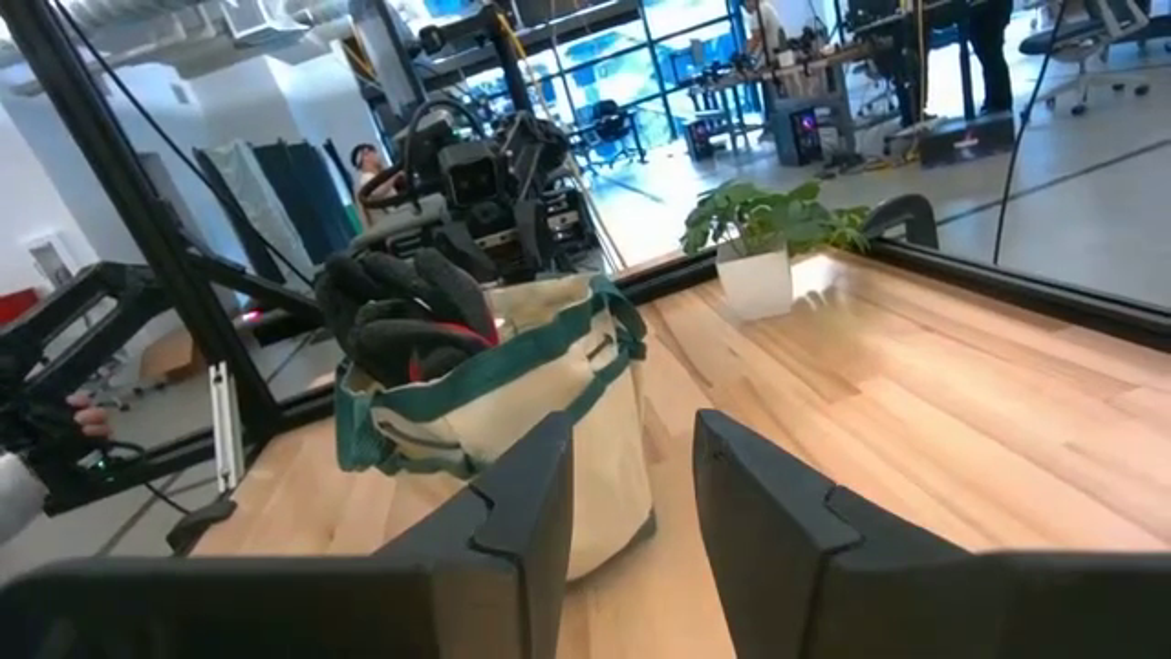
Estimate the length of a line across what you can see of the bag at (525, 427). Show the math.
Real span ≈ 17.3 cm
Edge pixels: (336, 436), (642, 423)
Apparent span = √((642 - 336)² + (436 - 423)²) = 306 px
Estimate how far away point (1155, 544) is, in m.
0.254
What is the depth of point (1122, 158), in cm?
299.9
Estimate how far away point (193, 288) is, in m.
0.649
